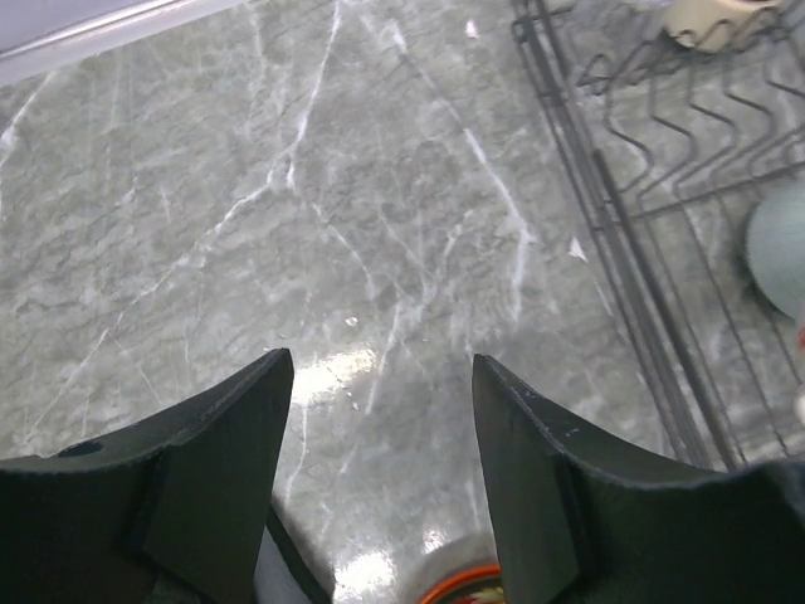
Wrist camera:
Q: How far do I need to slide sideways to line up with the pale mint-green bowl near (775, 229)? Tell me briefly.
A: Probably 25.9 cm to the right.
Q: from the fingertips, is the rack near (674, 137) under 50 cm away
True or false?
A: True
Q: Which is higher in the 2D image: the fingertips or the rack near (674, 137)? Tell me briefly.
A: The rack near (674, 137) is higher in the 2D image.
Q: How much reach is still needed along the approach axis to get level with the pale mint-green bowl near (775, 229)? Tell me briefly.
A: 17.3 cm.
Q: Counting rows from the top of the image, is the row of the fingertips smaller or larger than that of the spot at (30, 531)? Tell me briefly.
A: The row number is smaller for the fingertips.
